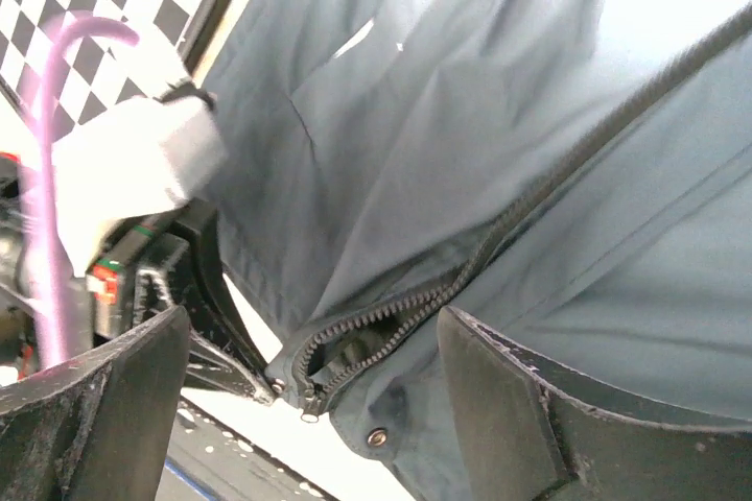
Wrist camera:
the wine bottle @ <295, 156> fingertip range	can't see any wine bottle
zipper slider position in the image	<310, 399>
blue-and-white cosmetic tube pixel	not in the image
